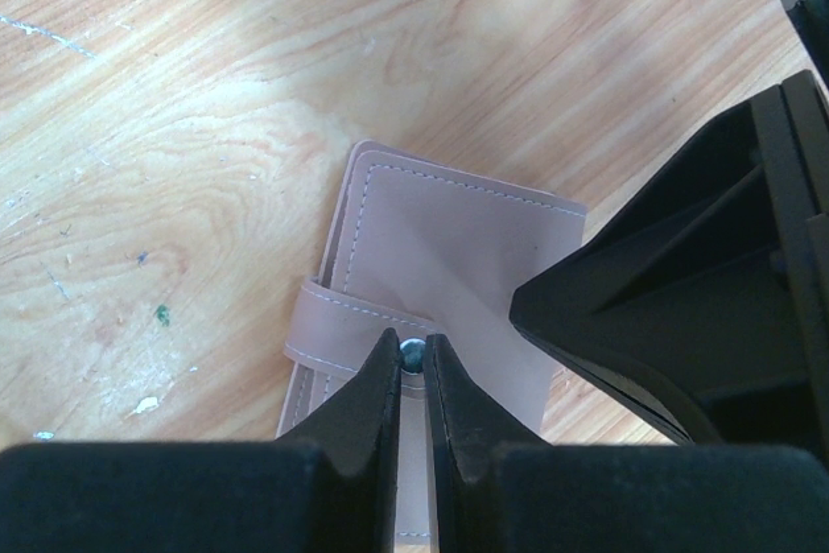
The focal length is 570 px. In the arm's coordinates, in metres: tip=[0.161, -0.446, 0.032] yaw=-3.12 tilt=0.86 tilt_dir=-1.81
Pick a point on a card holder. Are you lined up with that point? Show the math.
Card holder: pixel (446, 235)
Spot straight below the gripper: (393, 330)
Gap right in the image ~ 0.015 m
Gap up in the image ~ 0.030 m
Image right, in the arm's axes = (cos(yaw), sin(yaw)) = (cos(-3.12), sin(-3.12)) = (-1.000, -0.022)
Image up, in the arm's axes = (-sin(yaw), cos(yaw)) = (0.022, -1.000)
Move = gap right * image right + gap up * image up = 0.015 * (-1.000, -0.022) + 0.030 * (0.022, -1.000) = (-0.014, -0.030) m
New position = tip + move = (0.161, -0.446) + (-0.014, -0.030) = (0.147, -0.476) m
Length of the move = sqrt((-0.014)**2 + (-0.030)**2) = 0.033 m
Lined up (within 0.02 m)? 0.033 >= 0.02, so no
